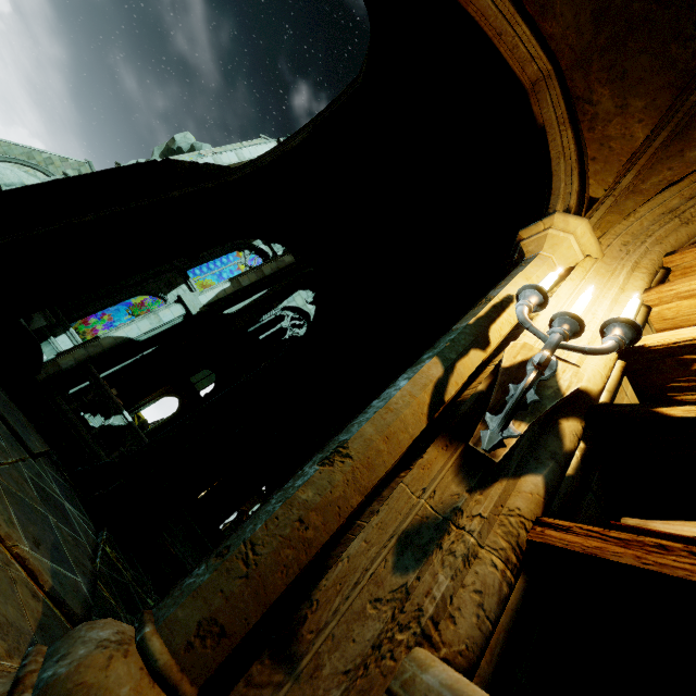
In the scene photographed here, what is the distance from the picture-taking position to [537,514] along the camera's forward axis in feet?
3.47

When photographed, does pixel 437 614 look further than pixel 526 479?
No

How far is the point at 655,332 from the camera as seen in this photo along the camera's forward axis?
1974 mm

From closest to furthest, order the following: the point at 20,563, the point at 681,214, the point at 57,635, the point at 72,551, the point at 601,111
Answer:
1. the point at 57,635
2. the point at 20,563
3. the point at 72,551
4. the point at 681,214
5. the point at 601,111

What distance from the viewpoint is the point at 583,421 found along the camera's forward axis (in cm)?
132

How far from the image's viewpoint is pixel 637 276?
6.76ft

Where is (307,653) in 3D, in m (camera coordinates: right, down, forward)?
(-0.09, 0.70, 0.79)

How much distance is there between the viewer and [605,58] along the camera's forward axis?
3.18 metres

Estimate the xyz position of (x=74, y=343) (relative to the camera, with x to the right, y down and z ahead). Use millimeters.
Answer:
(-12796, -229, 16281)

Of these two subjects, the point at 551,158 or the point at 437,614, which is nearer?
the point at 437,614

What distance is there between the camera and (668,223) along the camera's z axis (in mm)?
2410

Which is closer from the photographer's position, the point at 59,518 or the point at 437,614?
the point at 437,614

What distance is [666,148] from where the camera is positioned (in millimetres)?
2912

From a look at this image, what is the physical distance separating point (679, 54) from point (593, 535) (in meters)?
4.34

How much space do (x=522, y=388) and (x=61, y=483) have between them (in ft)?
14.5

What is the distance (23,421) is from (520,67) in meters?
5.75

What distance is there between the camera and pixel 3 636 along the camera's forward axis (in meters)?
1.22

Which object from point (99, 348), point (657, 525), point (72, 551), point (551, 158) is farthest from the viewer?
point (99, 348)

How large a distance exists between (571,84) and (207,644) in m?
4.57

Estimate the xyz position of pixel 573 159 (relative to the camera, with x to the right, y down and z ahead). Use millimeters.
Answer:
(1806, -1510, 2785)

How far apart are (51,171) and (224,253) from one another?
41.6 ft

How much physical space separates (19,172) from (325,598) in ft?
76.6

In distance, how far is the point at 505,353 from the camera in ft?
4.78
